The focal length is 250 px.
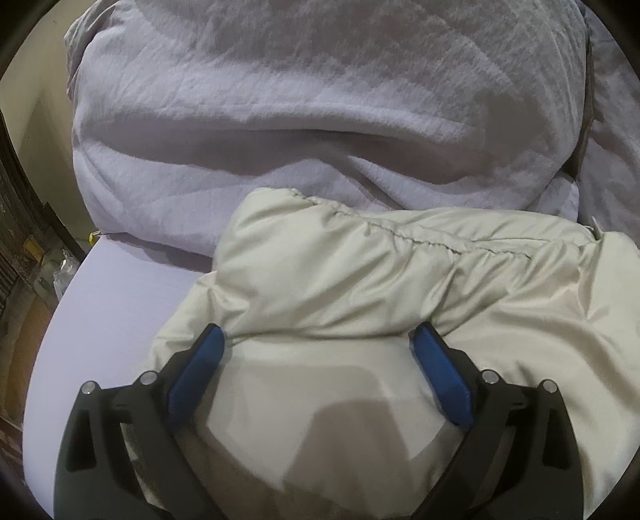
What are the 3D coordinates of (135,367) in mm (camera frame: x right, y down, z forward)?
(-171, 99, 166)

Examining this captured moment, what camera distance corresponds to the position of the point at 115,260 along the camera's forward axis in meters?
0.26

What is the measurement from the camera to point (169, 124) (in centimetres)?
14.3

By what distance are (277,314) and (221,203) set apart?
0.12 m

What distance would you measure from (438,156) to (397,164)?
0.095ft

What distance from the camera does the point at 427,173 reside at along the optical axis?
0.15 meters

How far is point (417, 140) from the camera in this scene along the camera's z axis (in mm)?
133

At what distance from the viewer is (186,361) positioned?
8.1 centimetres

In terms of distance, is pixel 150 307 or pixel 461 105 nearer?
pixel 461 105

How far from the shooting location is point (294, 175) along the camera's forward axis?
167 millimetres

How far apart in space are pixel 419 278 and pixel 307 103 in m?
0.12

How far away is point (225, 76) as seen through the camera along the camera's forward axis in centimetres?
12.9

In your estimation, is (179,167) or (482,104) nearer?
(482,104)

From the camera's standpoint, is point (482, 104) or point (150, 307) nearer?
point (482, 104)

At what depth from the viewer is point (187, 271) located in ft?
0.76

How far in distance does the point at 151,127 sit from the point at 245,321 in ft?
0.58

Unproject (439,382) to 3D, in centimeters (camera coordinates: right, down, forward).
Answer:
(5.1, 5.2, 8.7)

